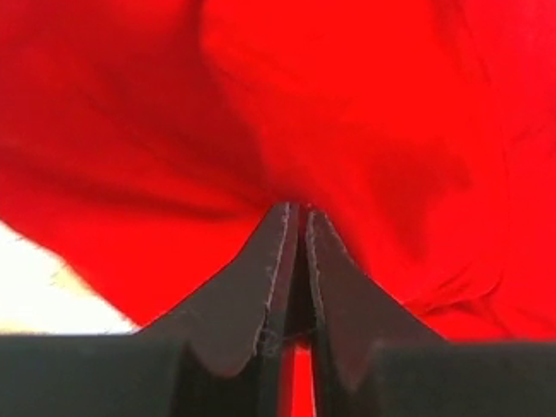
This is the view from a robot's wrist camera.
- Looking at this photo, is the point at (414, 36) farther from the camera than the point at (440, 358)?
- Yes
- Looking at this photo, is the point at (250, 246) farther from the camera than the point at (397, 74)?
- No
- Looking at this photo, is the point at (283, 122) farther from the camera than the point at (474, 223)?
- No
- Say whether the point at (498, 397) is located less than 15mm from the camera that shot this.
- No
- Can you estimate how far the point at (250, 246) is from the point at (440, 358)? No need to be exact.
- 85mm
